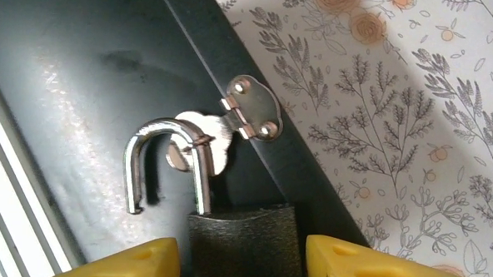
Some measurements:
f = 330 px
tool tip to the small silver hasp seen at (252, 112) along axis ... 0.025 meters
fingertip distance (the padlock seen at (242, 261)) ... 0.004 meters
side offset the small silver hasp seen at (252, 112) ... 0.004 meters to the right
Tool tip up/down in camera frame to the small silver hasp seen at (252, 112) ... up
